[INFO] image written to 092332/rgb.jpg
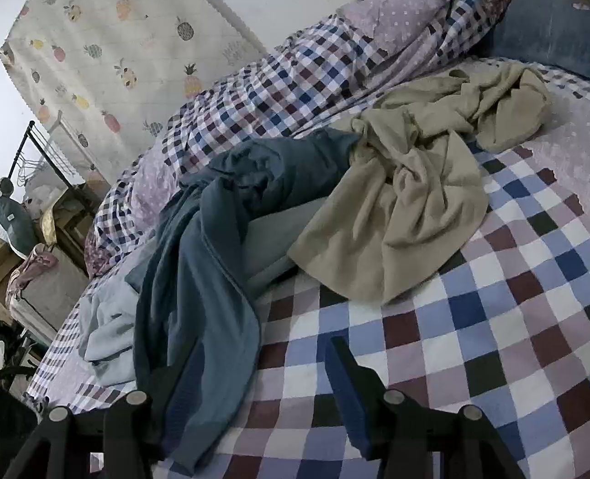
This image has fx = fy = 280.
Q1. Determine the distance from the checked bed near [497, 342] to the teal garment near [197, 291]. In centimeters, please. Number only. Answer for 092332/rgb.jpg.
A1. 24.7

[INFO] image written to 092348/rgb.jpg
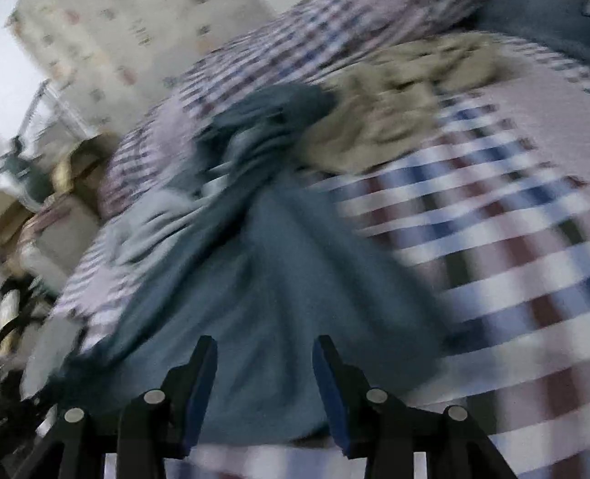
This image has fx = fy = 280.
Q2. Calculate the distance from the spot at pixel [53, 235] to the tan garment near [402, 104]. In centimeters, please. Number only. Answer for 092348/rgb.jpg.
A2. 153.6

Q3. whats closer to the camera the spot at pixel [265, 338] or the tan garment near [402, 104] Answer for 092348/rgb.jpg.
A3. spot at pixel [265, 338]

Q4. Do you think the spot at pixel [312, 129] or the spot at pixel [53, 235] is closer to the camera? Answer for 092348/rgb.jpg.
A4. spot at pixel [312, 129]

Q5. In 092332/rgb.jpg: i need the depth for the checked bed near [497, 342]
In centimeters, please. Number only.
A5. 13.1

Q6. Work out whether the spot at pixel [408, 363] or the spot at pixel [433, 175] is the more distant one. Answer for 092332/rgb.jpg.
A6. spot at pixel [433, 175]

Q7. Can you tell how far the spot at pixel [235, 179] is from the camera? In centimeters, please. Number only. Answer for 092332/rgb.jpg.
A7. 31.4

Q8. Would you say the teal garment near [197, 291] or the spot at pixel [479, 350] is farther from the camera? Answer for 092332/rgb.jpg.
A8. teal garment near [197, 291]

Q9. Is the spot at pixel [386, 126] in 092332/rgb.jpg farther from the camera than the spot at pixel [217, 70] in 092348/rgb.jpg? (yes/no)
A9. no

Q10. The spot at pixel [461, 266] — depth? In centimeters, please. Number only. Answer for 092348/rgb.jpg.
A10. 17.1

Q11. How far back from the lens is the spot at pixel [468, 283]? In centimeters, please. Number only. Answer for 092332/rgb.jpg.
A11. 17.2

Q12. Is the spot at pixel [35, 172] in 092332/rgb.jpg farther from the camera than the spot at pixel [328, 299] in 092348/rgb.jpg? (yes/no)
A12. yes

